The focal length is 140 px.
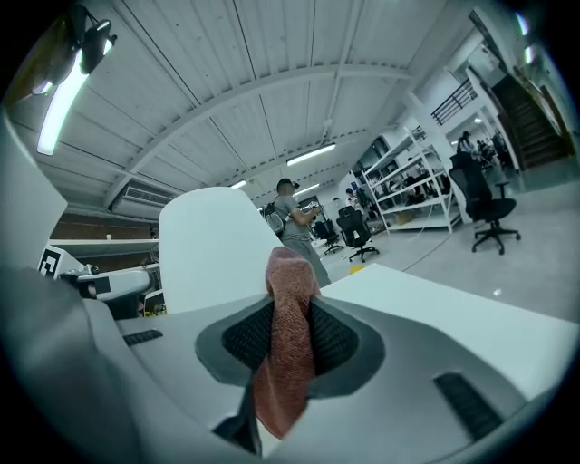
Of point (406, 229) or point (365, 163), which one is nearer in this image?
point (406, 229)

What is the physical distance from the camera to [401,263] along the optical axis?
172.1 centimetres

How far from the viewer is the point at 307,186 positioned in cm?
488.6

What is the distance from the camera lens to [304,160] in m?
3.66

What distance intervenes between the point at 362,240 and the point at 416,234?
1.28 metres

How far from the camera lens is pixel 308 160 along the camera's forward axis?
12.282 ft

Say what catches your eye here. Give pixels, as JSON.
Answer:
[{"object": "shade", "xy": [212, 245]}, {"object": "cloth", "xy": [288, 343]}]

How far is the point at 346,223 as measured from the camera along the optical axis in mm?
2590

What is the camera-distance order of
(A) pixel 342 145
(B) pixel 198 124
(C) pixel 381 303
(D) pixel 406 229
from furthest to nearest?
1. (A) pixel 342 145
2. (D) pixel 406 229
3. (B) pixel 198 124
4. (C) pixel 381 303

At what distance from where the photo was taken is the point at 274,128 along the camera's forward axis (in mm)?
2133

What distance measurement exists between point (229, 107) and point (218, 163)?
1280 millimetres

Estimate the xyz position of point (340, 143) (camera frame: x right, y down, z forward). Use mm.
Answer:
(1259, -2155, 3060)

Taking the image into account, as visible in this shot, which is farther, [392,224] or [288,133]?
[392,224]

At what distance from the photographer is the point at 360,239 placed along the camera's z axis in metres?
2.52

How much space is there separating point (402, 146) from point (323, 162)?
8.170 ft

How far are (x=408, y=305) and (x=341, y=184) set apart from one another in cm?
554.2

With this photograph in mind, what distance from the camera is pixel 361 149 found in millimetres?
3852

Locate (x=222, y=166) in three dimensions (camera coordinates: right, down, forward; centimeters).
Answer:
(-144.7, -131.3, 258.7)
